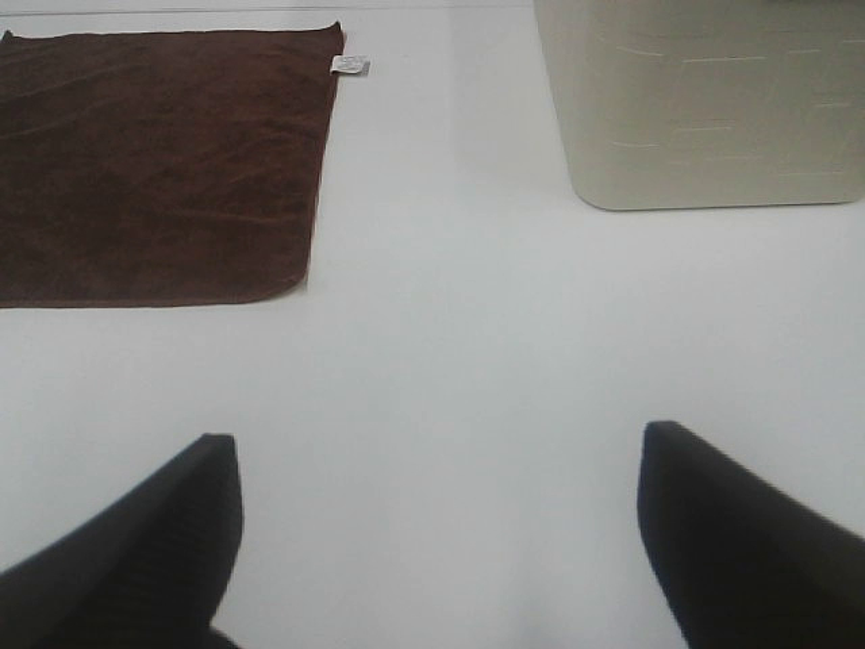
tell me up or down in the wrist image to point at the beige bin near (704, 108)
Direction: up.
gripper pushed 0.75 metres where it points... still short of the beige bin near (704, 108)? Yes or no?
no
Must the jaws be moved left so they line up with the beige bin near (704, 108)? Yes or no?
no
